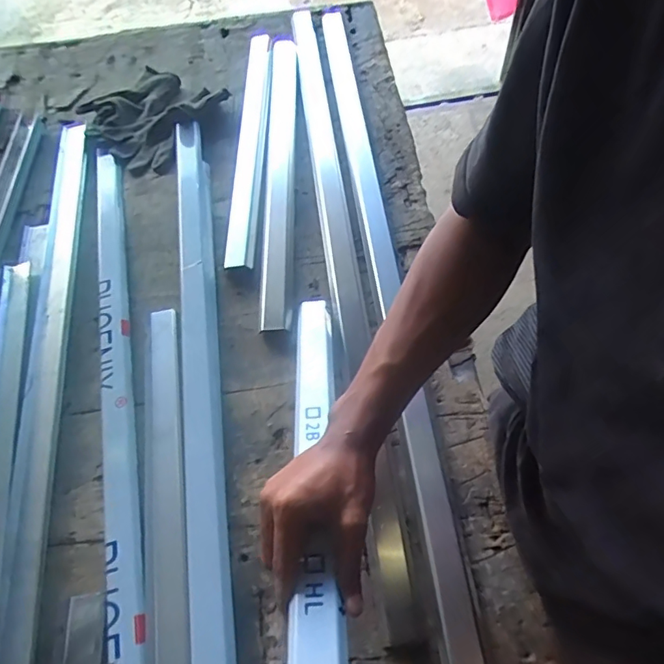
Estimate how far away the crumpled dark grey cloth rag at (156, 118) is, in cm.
88.7
